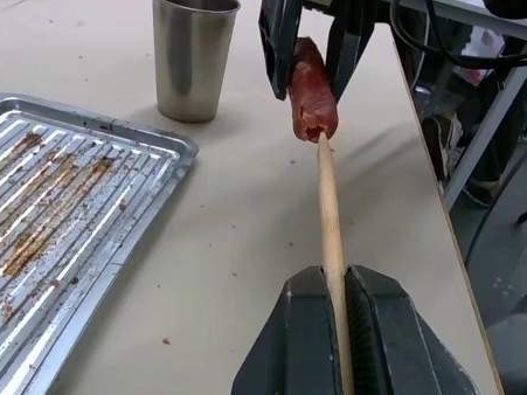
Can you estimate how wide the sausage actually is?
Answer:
0.6 inches
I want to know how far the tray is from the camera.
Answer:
10.1 inches
